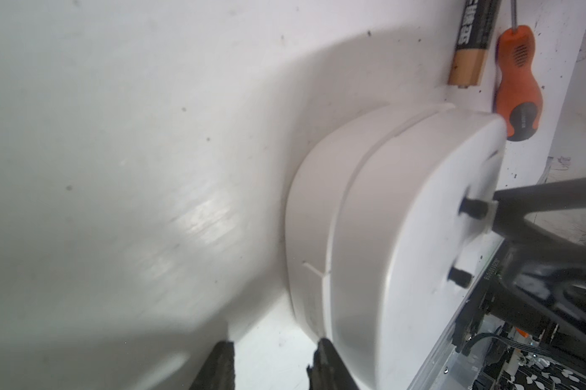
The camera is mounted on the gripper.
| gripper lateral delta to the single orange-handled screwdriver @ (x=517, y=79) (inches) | right by 6.4 |
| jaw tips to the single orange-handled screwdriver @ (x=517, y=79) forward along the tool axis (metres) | 0.140 |
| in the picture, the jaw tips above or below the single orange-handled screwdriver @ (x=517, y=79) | below |
